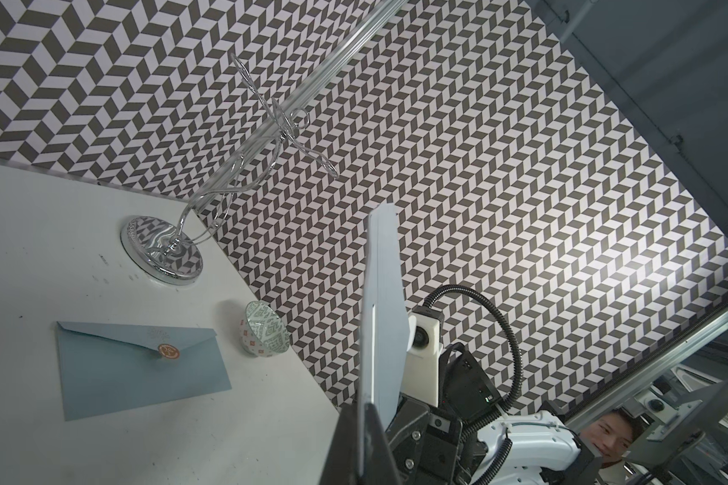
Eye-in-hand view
the envelope located at 127,366 width ... 11 cm
the patterned bowl located at 266,342 distance from viewpoint ... 59 cm
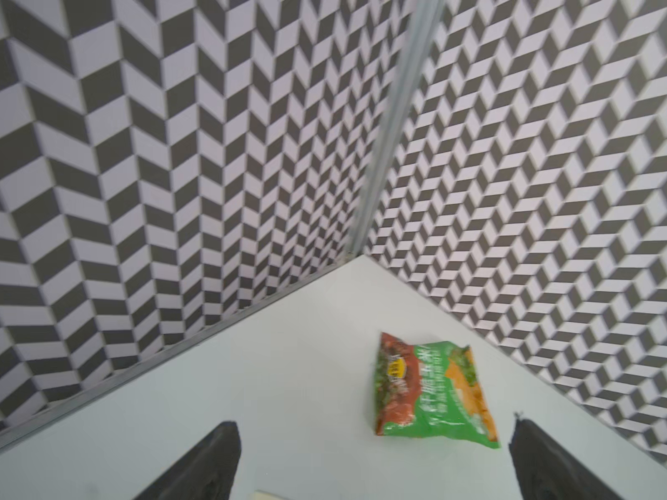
the green snack bag located at 430,401 width ... 13 cm
the green snack bag located at 430,401 distance from viewpoint ... 32 cm
